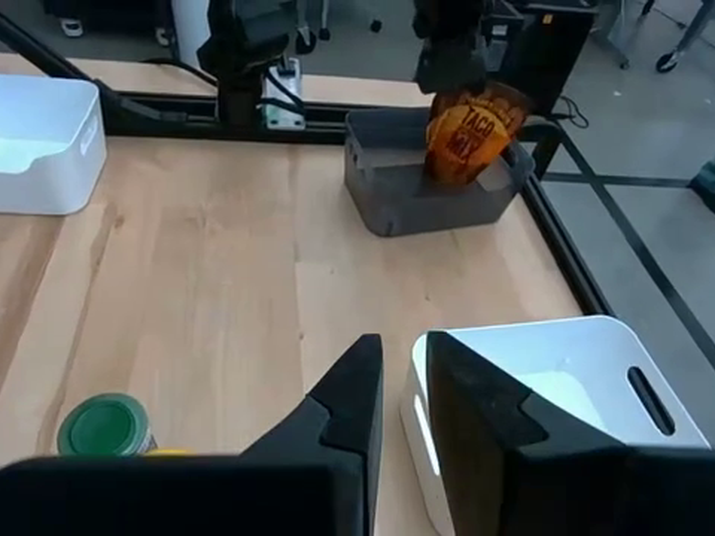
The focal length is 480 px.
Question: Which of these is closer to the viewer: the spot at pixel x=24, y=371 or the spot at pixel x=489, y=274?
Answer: Between the spot at pixel x=24, y=371 and the spot at pixel x=489, y=274, the one that comes first in depth is the spot at pixel x=24, y=371.

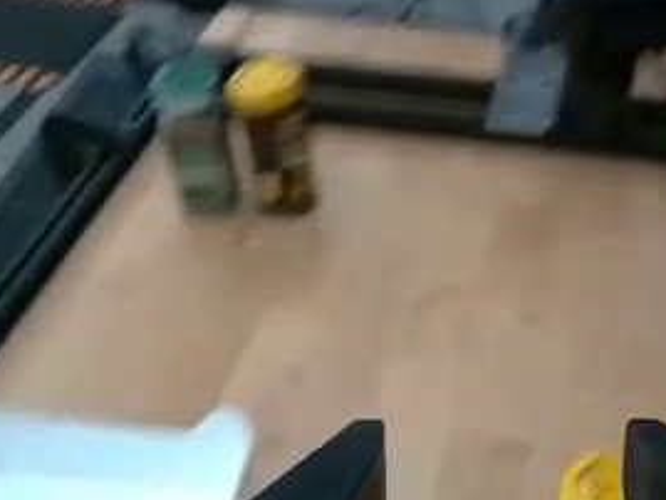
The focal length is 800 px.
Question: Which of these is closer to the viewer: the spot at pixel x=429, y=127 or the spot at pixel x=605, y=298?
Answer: Between the spot at pixel x=429, y=127 and the spot at pixel x=605, y=298, the one that comes first in depth is the spot at pixel x=605, y=298.

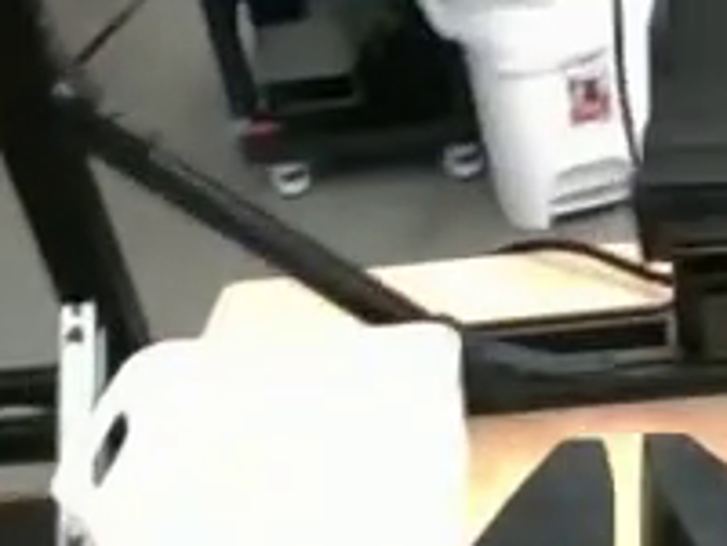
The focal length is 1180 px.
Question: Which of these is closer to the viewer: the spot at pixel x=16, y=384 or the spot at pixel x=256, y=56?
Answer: Between the spot at pixel x=16, y=384 and the spot at pixel x=256, y=56, the one that comes first in depth is the spot at pixel x=16, y=384.

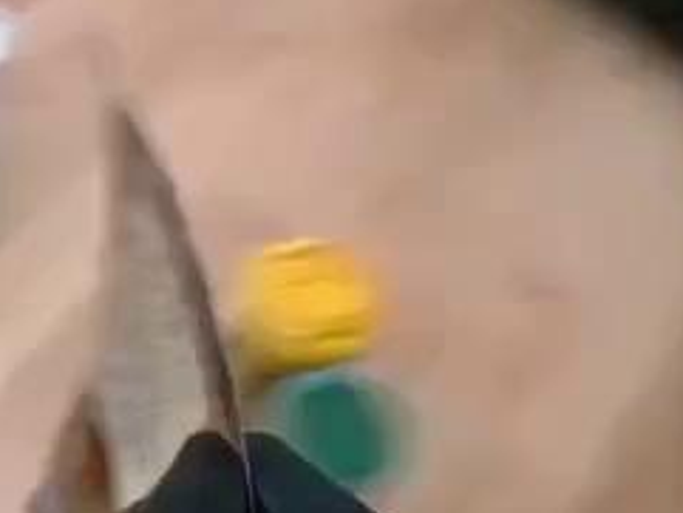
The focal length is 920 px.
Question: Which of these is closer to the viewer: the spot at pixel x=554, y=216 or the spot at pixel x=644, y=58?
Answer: Between the spot at pixel x=554, y=216 and the spot at pixel x=644, y=58, the one that comes first in depth is the spot at pixel x=554, y=216.

